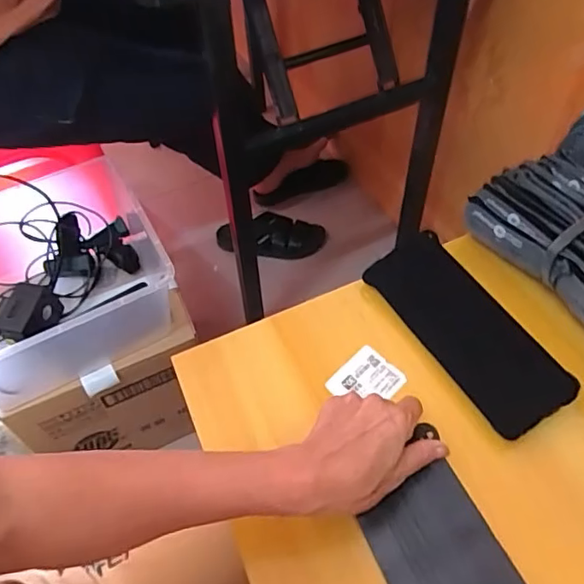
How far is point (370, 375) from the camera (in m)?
0.472
